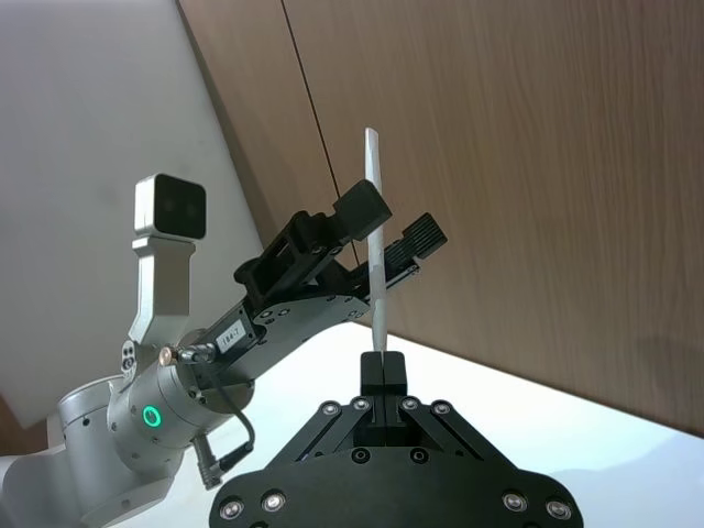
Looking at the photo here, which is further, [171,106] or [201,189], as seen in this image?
[171,106]

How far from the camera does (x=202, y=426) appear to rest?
0.246 m

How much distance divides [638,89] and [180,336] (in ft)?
1.229

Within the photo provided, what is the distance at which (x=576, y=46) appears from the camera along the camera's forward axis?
1.092ft

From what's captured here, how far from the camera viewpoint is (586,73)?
335 mm

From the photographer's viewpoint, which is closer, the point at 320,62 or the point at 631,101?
the point at 631,101

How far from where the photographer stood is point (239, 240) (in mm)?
993

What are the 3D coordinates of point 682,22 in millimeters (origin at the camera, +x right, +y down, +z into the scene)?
(213, -157, 279)

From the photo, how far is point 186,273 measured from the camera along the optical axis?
29.8cm

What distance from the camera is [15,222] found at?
2.435ft

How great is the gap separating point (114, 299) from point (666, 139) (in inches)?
35.57

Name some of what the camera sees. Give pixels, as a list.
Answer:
- straw [372, 163]

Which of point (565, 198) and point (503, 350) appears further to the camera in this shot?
point (503, 350)

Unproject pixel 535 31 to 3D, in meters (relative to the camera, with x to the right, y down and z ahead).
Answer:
(0.149, -0.192, 0.352)

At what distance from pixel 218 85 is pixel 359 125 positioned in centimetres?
42.3

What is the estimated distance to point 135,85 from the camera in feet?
2.682

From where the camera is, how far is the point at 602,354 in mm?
434

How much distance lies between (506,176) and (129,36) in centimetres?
75.7
